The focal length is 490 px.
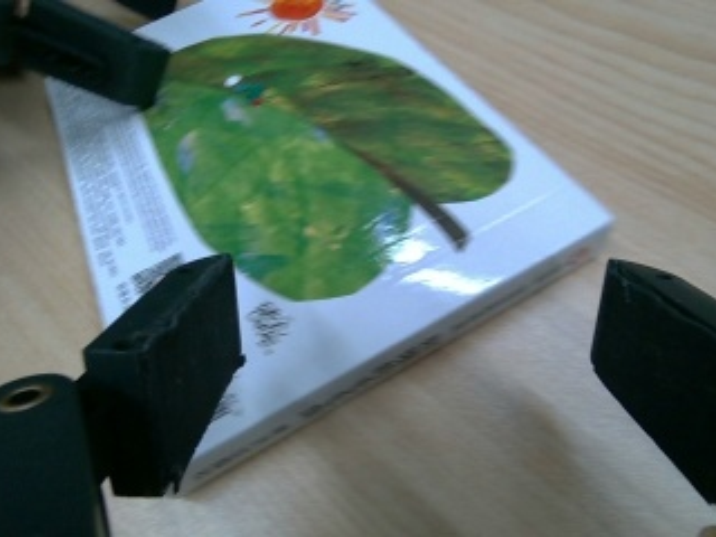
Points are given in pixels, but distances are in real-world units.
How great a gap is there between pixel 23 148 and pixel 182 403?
0.563 feet

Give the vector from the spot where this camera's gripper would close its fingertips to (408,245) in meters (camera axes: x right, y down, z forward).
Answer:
(0.001, -0.013, 0.017)

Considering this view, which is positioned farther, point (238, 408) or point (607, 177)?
point (607, 177)

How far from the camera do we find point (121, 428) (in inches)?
2.56

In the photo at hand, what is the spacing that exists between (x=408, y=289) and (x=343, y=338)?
0.020 m

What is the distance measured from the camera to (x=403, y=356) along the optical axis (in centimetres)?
12.2

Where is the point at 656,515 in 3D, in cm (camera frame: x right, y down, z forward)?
(6.5, 5.4, 10.3)

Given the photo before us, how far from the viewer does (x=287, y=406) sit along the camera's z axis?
0.113m

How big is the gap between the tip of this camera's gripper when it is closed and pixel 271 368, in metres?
0.038

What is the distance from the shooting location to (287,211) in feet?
0.460

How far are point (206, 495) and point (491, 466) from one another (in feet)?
0.223

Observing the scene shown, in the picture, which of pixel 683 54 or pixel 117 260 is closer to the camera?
pixel 117 260

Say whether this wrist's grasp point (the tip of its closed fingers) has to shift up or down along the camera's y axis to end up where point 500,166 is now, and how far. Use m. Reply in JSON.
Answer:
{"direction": "up", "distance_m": 0.035}

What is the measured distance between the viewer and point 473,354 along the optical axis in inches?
4.98

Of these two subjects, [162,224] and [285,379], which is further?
[162,224]

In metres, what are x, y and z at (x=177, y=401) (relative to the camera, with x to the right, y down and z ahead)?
(-0.026, 0.019, 0.071)

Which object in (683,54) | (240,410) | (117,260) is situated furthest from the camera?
(683,54)

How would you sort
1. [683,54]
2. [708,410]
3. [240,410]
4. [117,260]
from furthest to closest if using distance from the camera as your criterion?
1. [683,54]
2. [117,260]
3. [240,410]
4. [708,410]

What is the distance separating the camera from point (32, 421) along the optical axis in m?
0.058

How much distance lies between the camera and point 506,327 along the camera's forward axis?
0.422ft

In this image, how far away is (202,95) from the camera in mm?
176

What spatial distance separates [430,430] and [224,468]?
50mm

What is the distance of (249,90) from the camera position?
0.173 meters

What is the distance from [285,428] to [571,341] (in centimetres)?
7.6

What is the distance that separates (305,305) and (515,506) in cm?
6.8

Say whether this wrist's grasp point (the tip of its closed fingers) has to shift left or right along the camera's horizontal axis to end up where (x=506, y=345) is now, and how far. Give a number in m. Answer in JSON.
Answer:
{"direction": "right", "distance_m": 0.026}

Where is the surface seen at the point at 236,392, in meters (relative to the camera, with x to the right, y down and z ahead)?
(-0.028, 0.029, 0.115)
